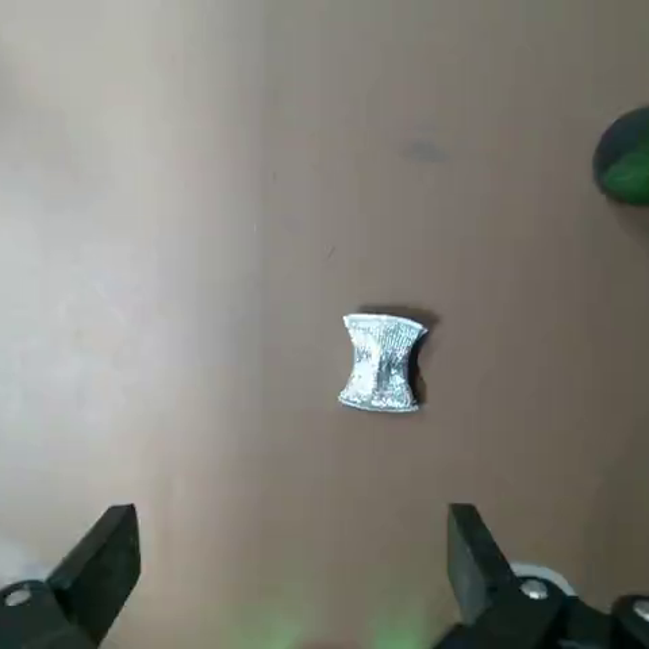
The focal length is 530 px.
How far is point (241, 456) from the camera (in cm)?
67.1
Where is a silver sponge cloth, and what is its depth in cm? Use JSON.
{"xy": [383, 338], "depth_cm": 59.9}
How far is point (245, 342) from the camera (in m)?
0.636
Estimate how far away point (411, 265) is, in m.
0.595
